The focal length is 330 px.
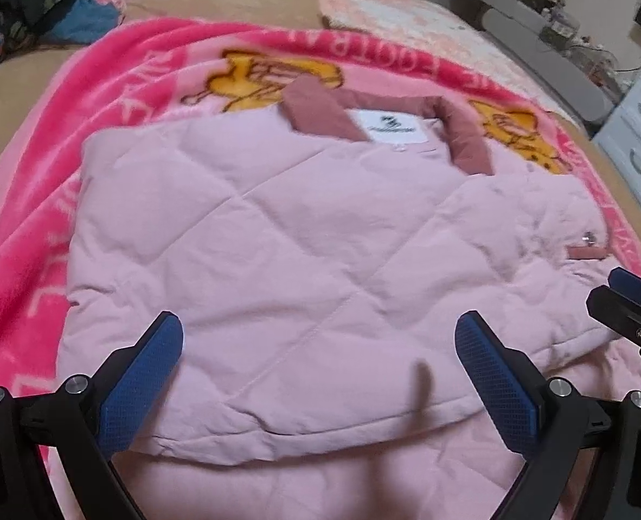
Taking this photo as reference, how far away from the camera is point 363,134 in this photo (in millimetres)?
272

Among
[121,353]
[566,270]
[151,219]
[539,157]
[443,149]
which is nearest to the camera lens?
[121,353]

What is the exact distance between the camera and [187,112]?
11.77 inches

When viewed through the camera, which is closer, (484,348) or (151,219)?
(484,348)

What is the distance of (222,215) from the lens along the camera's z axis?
15.2 centimetres

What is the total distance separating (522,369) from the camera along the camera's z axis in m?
0.077

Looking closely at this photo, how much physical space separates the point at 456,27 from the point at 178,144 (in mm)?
1241

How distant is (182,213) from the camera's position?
0.488ft

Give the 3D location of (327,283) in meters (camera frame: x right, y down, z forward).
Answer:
(0.003, 0.010, 0.145)

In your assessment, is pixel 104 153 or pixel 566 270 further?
pixel 566 270

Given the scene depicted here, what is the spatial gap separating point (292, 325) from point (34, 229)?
197 mm

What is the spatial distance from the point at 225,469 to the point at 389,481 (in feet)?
0.269

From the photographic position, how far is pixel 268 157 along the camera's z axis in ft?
0.577

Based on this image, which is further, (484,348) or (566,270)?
(566,270)

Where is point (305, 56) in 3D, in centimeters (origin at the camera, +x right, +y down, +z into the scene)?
(-2.2, -28.7, 41.1)

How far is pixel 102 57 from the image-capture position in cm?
28.3

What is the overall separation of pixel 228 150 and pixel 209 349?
0.108 m

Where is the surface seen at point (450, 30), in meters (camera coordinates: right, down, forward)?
(0.449, -0.760, 0.868)

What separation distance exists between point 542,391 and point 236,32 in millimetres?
494

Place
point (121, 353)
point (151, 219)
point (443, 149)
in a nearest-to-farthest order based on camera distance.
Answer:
point (121, 353)
point (151, 219)
point (443, 149)

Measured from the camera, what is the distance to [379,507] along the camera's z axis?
0.439 ft

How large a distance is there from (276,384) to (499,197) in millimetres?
195

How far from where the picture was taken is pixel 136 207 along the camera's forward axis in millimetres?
146
